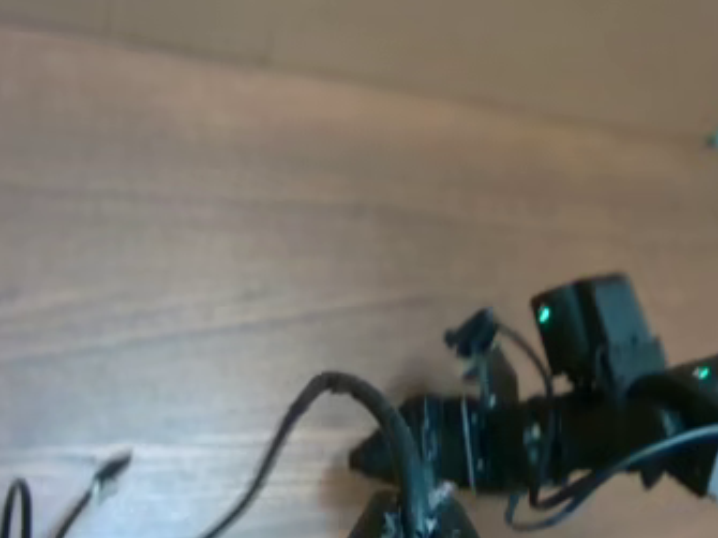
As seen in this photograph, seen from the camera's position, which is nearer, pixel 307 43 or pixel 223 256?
pixel 223 256

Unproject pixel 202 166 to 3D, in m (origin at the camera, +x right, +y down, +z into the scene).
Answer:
(-0.138, -0.092, 0.642)

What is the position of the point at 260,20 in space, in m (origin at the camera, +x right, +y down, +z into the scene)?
(-0.091, -0.234, 0.671)

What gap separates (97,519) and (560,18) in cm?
63.0

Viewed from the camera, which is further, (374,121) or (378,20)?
(374,121)

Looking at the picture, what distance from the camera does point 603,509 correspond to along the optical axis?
0.65 m

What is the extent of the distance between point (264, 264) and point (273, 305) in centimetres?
3.9

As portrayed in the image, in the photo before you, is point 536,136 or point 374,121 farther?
point 536,136

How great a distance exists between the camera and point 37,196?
57.1cm

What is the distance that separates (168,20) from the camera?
0.66 meters

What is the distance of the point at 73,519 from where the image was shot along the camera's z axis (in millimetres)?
483

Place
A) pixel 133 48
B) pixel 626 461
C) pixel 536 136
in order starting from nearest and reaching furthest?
pixel 626 461 → pixel 133 48 → pixel 536 136

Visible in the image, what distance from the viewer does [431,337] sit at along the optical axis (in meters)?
0.66

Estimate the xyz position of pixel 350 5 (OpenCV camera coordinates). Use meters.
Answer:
(-0.007, -0.250, 0.668)

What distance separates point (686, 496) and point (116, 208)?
24.59 inches

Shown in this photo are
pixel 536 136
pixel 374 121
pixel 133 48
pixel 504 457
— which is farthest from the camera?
pixel 536 136

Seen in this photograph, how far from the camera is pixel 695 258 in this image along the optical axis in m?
0.88

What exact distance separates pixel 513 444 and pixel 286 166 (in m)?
0.35

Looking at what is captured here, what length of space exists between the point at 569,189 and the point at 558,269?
122mm

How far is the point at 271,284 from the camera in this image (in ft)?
2.03

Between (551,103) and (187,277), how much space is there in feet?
1.69

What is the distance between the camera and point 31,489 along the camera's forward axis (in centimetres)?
48.1

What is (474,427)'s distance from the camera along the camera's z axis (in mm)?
481
